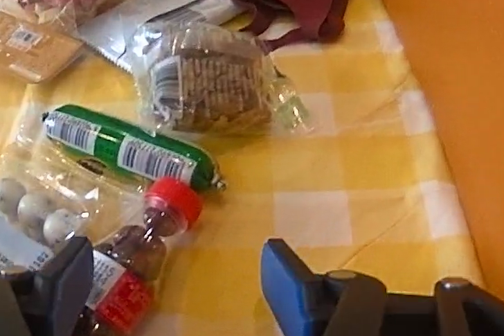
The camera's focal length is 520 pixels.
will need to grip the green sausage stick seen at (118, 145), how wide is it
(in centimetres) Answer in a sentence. The real width of the green sausage stick seen at (118, 145) is roughly 1.9 cm.
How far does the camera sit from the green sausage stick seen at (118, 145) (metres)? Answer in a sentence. In camera coordinates, the green sausage stick seen at (118, 145) has a depth of 0.213 m.
